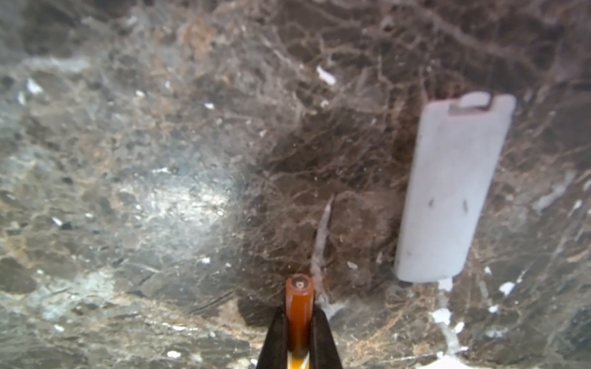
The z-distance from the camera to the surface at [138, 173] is 3 in.
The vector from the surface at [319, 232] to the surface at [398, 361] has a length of 3 in.
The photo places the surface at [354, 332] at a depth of 4 in.
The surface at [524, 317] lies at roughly 4 in from the camera.
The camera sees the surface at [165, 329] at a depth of 4 in.
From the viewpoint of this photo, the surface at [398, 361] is 4 in away.
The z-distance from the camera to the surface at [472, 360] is 4 in.
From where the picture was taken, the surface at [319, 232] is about 3 in away.
